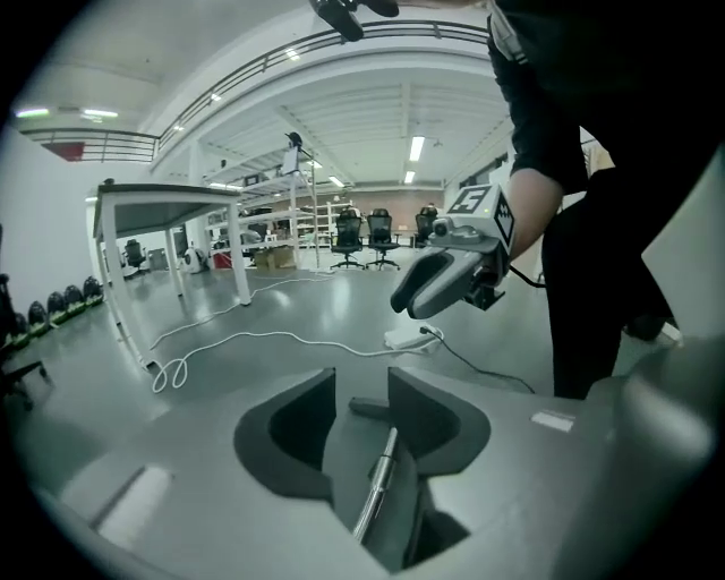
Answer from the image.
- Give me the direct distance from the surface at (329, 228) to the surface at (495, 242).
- 5.90 meters
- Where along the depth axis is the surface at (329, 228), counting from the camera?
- 5.58 meters
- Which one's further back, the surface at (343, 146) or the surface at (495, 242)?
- The surface at (343, 146)
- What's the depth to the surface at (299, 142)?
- 1.51 meters
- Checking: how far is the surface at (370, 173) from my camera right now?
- 4.85 meters
